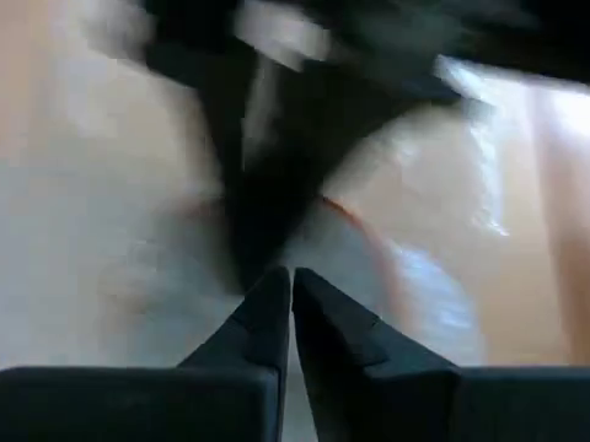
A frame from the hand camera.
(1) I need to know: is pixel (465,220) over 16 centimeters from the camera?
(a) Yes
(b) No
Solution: (a) Yes
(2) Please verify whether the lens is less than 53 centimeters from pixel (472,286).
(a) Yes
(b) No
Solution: (a) Yes
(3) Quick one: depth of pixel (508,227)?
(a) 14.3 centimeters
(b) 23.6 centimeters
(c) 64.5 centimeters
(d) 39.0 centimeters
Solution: (b) 23.6 centimeters
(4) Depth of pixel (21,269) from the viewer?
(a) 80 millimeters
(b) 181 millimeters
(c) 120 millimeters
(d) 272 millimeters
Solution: (b) 181 millimeters
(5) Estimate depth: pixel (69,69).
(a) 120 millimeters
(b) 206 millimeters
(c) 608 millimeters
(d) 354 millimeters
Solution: (b) 206 millimeters
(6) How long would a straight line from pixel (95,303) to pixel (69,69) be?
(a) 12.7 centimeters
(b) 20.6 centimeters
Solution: (a) 12.7 centimeters
